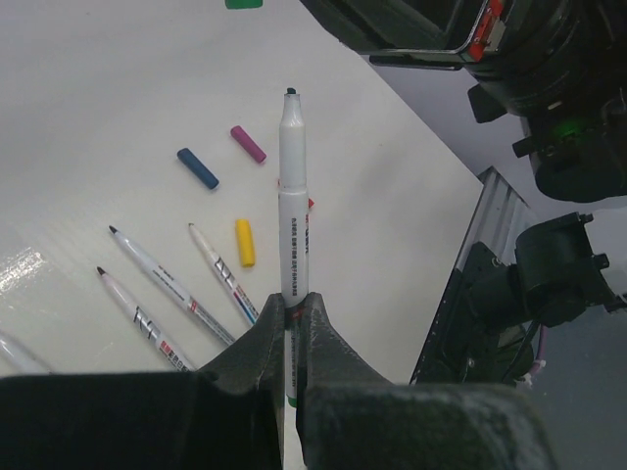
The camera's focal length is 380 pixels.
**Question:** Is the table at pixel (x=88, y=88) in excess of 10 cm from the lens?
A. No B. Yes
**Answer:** B. Yes

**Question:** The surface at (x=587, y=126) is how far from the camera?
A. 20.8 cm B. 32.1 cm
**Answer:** A. 20.8 cm

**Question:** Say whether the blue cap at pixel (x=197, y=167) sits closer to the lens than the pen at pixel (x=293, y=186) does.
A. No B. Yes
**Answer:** A. No

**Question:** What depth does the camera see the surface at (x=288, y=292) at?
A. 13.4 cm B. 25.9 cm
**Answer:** A. 13.4 cm

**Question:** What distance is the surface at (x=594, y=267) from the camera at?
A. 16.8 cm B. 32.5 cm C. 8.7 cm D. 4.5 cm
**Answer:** B. 32.5 cm

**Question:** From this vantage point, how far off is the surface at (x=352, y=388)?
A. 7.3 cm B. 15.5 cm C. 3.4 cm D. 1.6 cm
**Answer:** C. 3.4 cm

